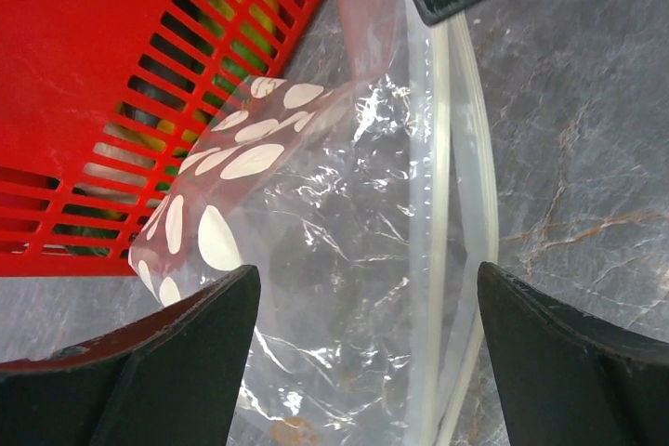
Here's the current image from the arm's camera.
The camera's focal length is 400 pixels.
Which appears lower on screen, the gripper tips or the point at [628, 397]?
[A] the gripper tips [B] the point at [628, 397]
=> B
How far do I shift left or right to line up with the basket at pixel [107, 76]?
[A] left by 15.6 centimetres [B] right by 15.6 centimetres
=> A
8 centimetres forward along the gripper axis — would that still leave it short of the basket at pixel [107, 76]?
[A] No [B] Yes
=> B
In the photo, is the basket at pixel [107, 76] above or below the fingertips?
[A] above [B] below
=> A
